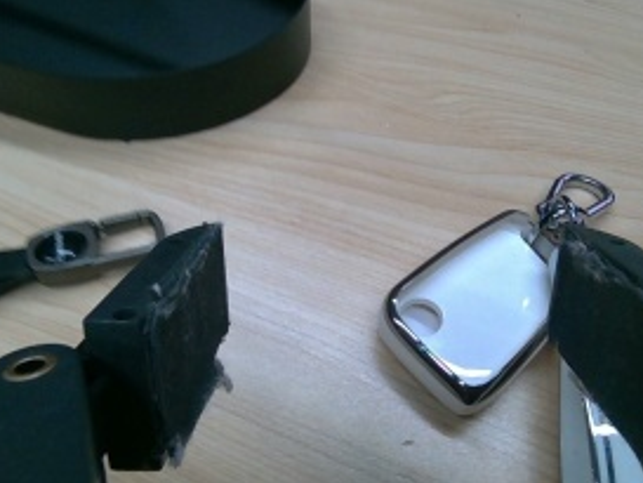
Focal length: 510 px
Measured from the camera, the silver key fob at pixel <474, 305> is 0.149 m away.
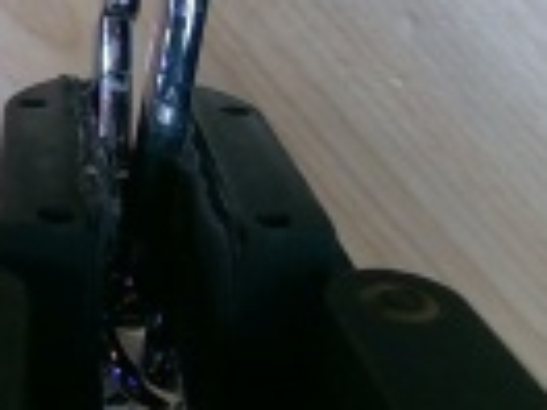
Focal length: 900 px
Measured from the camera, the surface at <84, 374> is 0.079 m away.
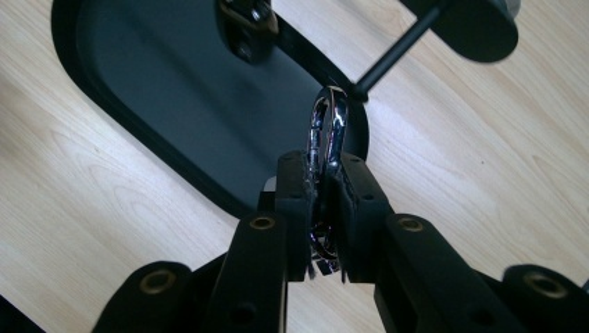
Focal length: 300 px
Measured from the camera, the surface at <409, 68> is 0.290 m away.
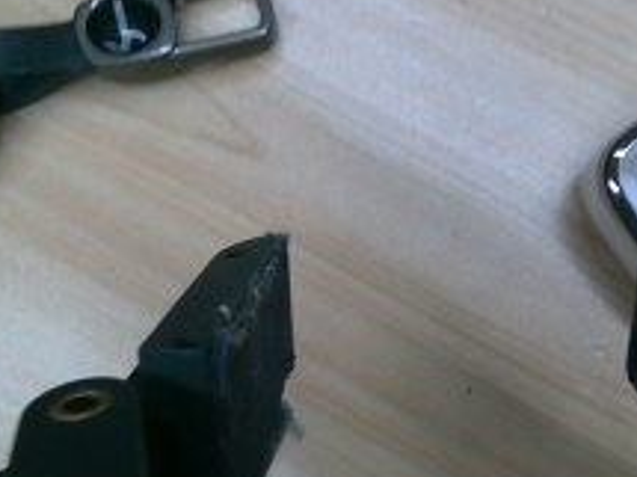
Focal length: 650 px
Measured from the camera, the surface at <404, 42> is 0.150 m away.
